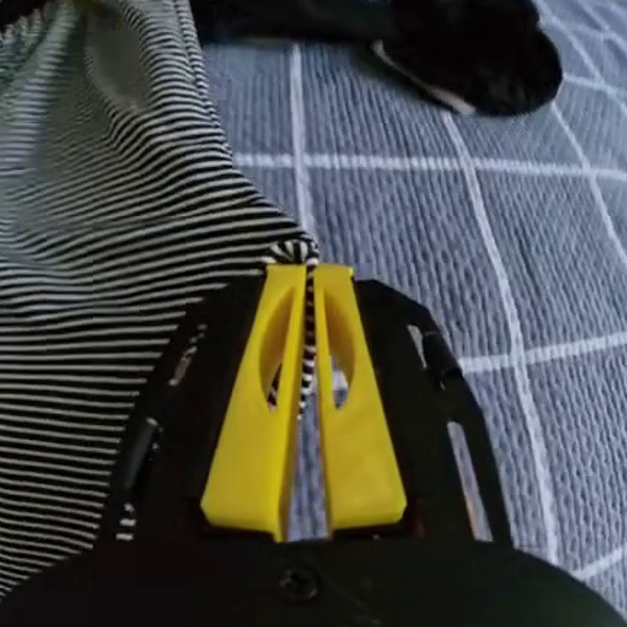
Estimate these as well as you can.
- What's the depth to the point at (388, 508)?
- 0.063 metres
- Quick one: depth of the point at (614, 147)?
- 0.362 metres
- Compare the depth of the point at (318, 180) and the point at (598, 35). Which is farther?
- the point at (598, 35)
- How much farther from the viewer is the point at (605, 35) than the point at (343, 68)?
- 0.142 metres
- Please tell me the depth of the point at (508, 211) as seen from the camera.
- 0.309 metres
